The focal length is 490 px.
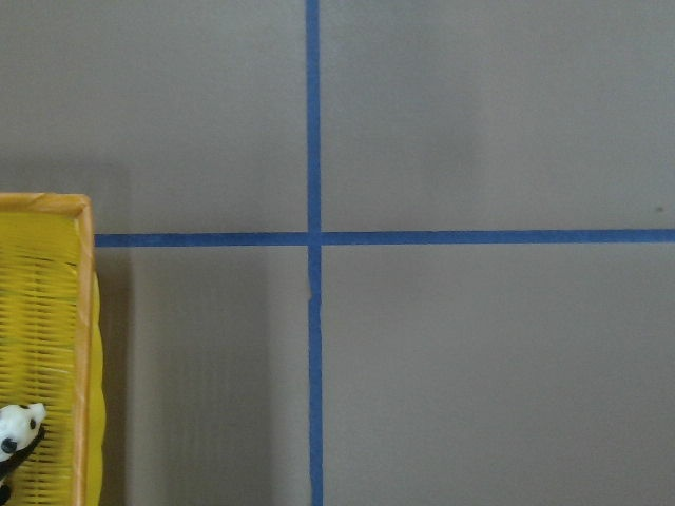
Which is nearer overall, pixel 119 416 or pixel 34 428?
pixel 34 428

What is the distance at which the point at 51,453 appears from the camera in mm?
355

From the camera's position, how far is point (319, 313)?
14.32 inches

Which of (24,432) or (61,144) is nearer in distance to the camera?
(24,432)

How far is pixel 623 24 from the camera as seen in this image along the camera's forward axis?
1.195ft

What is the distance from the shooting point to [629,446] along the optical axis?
0.36 metres

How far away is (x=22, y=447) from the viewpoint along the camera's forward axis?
316mm

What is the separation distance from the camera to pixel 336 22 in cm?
36.6

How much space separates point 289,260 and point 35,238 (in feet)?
0.59

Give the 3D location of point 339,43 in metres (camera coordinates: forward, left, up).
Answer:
(0.366, 0.000, 0.156)

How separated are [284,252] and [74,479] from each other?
194 mm

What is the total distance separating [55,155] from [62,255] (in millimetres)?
79

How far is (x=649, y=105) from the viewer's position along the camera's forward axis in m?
0.36

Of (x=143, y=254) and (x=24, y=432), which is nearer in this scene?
(x=24, y=432)

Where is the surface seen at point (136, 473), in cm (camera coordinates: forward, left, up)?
(36.2, 15.0, -16.5)

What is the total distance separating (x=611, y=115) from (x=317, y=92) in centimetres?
22.0

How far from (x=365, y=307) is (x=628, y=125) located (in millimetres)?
238

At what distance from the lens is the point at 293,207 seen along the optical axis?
36.4 centimetres

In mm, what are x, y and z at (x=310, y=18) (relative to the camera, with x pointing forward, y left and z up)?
(366, 21, 175)

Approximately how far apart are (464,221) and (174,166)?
0.22 metres

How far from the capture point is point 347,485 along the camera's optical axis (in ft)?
1.19
